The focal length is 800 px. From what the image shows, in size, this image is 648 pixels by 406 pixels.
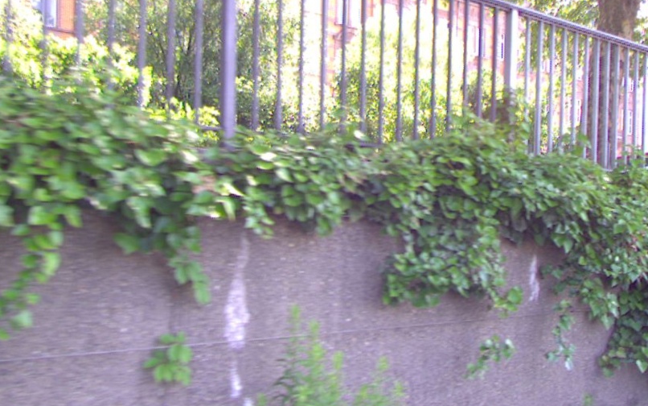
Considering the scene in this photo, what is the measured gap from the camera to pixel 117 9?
124 inches

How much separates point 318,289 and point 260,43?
43.4 inches

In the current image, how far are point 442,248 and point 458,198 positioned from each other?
290 mm

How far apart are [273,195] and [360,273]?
74 centimetres

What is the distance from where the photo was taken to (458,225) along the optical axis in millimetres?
4033

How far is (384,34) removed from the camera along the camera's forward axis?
13.5ft

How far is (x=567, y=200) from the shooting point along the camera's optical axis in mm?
4309

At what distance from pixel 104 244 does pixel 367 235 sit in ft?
4.37

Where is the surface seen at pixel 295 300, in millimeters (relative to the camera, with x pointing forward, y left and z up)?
(3565, 124, -420)

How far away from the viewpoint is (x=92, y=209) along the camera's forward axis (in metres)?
2.68

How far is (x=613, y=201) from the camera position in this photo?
192 inches

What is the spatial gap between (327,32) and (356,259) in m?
1.05

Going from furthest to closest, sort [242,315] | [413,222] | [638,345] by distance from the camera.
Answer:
1. [638,345]
2. [413,222]
3. [242,315]

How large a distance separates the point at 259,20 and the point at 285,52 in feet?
0.59

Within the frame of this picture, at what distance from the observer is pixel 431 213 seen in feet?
13.1

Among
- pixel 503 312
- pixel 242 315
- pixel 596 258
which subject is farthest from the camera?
pixel 596 258

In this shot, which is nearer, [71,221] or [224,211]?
[71,221]

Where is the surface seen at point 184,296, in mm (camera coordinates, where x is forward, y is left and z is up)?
(3214, 559, -364)

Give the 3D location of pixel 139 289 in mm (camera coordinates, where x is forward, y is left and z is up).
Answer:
(3095, 710, -324)

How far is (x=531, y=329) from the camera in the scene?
4671 millimetres

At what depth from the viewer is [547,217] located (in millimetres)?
4379

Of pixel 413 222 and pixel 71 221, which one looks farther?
pixel 413 222

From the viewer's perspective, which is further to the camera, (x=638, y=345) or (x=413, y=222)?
(x=638, y=345)
